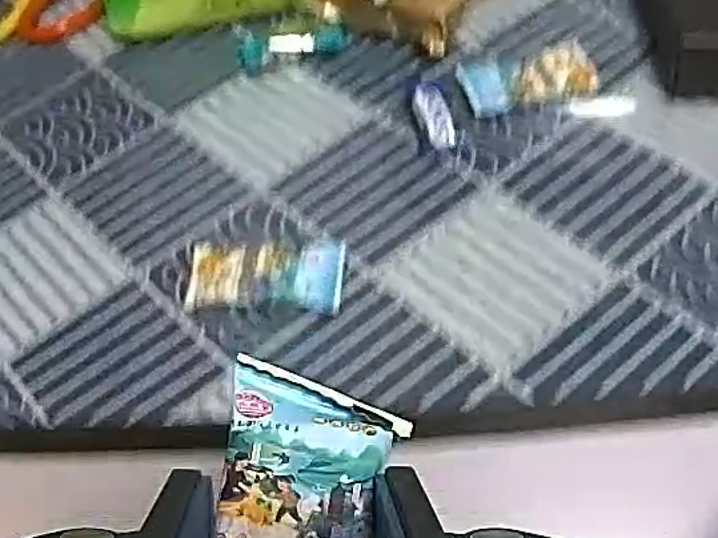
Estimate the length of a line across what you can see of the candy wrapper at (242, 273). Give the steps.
Actual size ≈ 6.7 cm
Edges: (187, 272), (343, 277)
Size in pixels = sqrt((343 - 187)^2 + (277 - 272)^2) = 156 px
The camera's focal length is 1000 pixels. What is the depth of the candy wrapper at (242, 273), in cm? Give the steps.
Depth = focal length * actual size / size in pixels = 1000 * 6.7 / 156 = 42.9 cm
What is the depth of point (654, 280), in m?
0.395
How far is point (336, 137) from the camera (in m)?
0.477
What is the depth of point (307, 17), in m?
0.527
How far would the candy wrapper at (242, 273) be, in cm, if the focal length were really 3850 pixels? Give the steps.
Depth = focal length * actual size / size in pixels = 3850 * 6.7 / 156 = 165.4 cm
